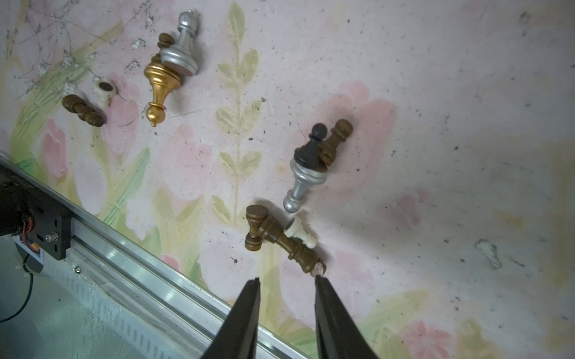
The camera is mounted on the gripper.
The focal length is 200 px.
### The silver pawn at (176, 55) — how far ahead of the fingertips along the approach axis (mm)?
99

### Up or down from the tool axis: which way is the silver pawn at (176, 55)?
up

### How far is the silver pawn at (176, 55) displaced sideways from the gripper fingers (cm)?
left by 7.7

